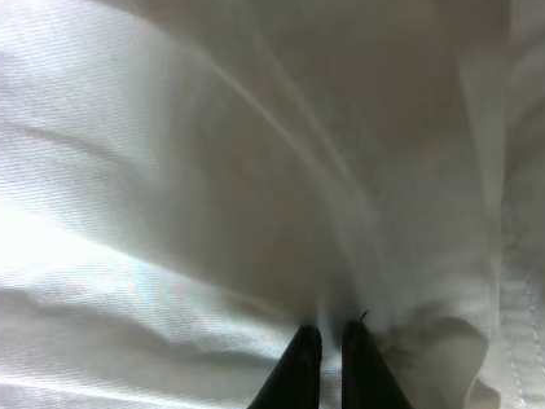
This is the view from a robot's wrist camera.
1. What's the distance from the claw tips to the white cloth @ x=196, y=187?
Approximately 4.8 cm.
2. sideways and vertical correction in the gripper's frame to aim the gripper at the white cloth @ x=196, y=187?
Left: 2.7 cm / up: 3.9 cm.
